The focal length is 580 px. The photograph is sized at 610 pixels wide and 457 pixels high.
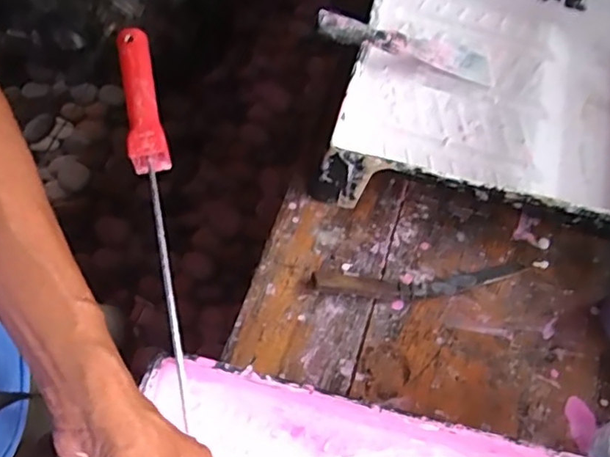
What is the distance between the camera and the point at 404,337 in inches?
21.15

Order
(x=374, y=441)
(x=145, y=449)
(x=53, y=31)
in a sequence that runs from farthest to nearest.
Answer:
(x=53, y=31) → (x=374, y=441) → (x=145, y=449)

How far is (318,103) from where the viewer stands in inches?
65.58

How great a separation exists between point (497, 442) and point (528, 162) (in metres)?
0.312

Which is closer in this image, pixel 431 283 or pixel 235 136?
pixel 431 283

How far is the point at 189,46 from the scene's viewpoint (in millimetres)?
1617

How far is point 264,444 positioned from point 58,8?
3.822 ft

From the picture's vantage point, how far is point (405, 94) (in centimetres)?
64.1

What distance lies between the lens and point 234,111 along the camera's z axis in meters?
1.724

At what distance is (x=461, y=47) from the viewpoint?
0.673 m

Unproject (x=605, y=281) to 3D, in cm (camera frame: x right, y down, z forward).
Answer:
(29.9, 5.3, 56.7)

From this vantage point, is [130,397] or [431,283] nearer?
[130,397]

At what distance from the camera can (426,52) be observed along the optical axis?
642mm

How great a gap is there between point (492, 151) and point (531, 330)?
19.3cm

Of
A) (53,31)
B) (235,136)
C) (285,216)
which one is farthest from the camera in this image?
(235,136)

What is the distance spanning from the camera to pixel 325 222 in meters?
0.603

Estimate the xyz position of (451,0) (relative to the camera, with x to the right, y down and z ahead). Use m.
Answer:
(0.172, -0.265, 0.708)

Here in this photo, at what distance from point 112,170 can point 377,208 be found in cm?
110.8

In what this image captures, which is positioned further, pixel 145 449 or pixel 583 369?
pixel 583 369

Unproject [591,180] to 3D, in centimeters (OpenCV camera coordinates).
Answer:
(30.9, -5.1, 62.8)

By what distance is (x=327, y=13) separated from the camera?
1.963 ft

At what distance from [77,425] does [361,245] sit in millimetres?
353

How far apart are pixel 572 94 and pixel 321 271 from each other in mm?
365
